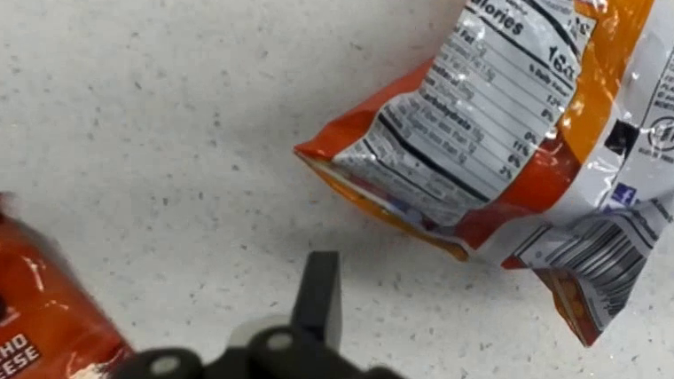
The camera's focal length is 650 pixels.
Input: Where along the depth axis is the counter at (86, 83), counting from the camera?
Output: That's 23.2 centimeters.
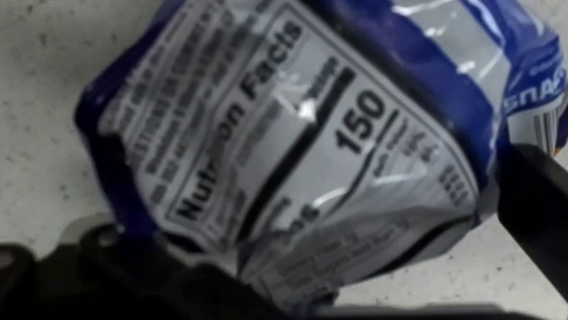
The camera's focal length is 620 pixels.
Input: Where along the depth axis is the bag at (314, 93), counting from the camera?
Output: That's 11.7 centimeters.
